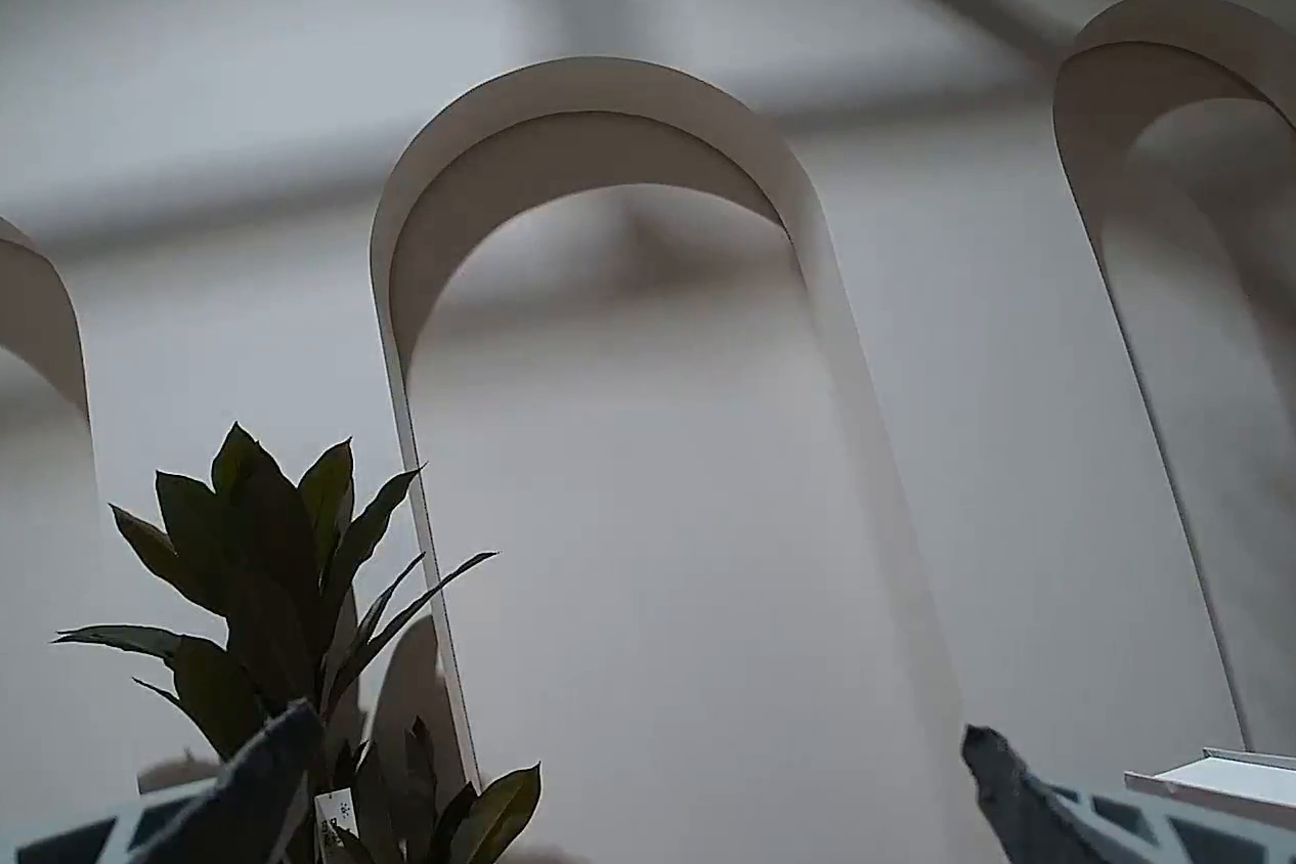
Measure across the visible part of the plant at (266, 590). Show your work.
Physical size ≈ 40.2 cm
Opposite edges: (189, 720), (351, 451)
Size in the image = √((351 − 189)² + (720 − 451)²) = 314 px
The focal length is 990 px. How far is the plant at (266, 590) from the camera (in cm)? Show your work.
Distance = focal length × physical size ÷ size in the image = 990 × 40.2 ÷ 314 = 126.7 cm
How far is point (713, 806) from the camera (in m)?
1.72
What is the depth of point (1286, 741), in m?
1.83
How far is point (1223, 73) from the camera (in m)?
2.13
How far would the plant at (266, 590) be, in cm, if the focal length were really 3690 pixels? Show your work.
Distance = focal length × physical size ÷ size in the image = 3690 × 40.2 ÷ 314 = 472.4 cm
